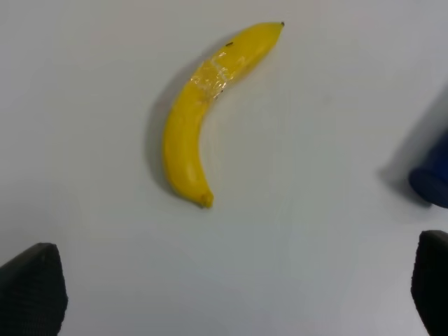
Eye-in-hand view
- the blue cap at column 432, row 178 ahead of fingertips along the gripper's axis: 21.8 cm
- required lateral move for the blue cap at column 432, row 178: right
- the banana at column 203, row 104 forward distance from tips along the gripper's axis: 25.3 cm
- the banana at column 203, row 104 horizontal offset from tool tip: left by 2.0 cm
